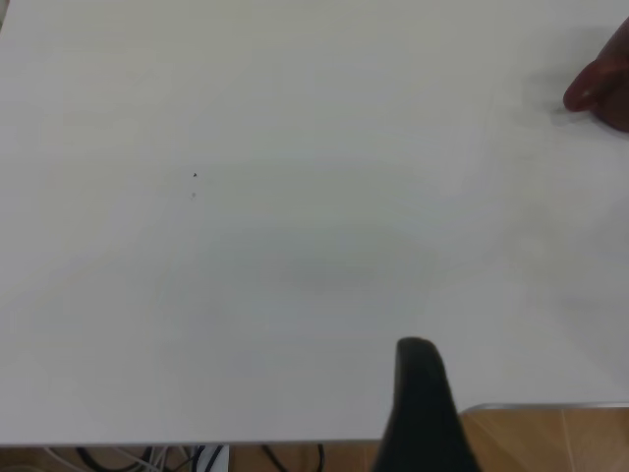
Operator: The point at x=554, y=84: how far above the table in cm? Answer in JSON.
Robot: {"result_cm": 0.0}
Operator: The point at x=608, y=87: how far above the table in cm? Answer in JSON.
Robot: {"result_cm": 4.4}
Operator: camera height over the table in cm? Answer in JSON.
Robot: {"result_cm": 46.5}
